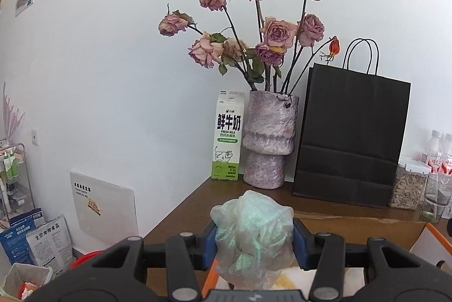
Horizontal position check: is the box at (x=420, y=239) right or left of the milk carton at (x=230, y=104) in the image?
right
Can you tell me if the milk carton at (x=230, y=104) is too wide for a gripper that opens to 4 centimeters? Reply YES or NO.
YES
The milk carton at (x=230, y=104) stays where it is. Does the box at (x=420, y=239) need to move up or down in the image to get there?
up
